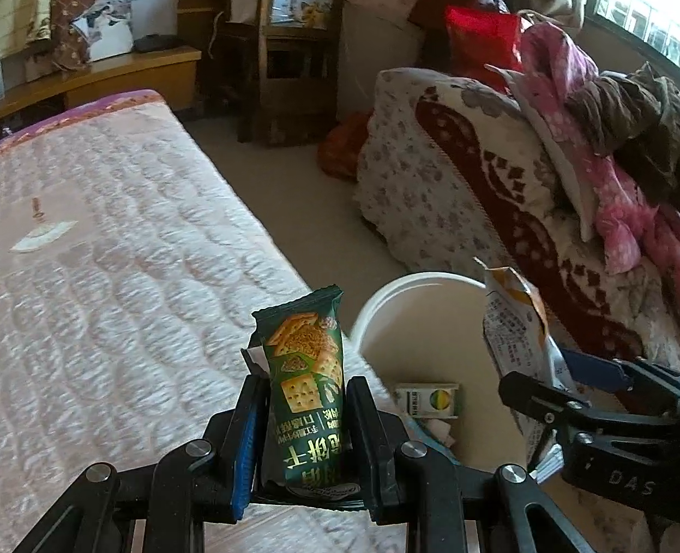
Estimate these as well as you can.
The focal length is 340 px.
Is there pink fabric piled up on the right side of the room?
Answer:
Yes, there is pink fabric piled up on the right.
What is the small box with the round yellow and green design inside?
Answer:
The white bin
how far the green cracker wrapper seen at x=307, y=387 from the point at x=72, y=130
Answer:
~538mm
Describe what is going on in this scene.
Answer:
A black gripper is holding a green snack packet in a cluttered room, with another black gripper at the right holding a crumpled wrapper over a white bin. A bed with a pale quilted cover is on the left, and a patterned sofa or bed piled with fabric is on the right. Wooden furniture stands in the background.
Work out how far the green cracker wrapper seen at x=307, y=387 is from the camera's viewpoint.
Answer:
~91mm
